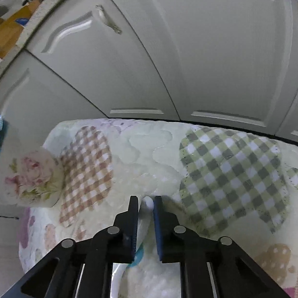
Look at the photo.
How far off is the smooth white utensil handle at pixel (141, 228) from whoever took this picture in centimetres? Roughly is fine.
=> 12 centimeters.
Estimate how far from the lens the soft patchwork quilt at pixel (226, 165) is. I need it in centimetres. Roughly is fine.
=> 11 centimeters.
Let me know the depth of the point at (194, 258). I need it in centimetres. Roughly is fine.
=> 5 centimeters.
I'm wondering how far the smooth white utensil handle at pixel (141, 228) is from the point at (153, 109). I need it in centimetres. Roughly is fine.
=> 61 centimeters.
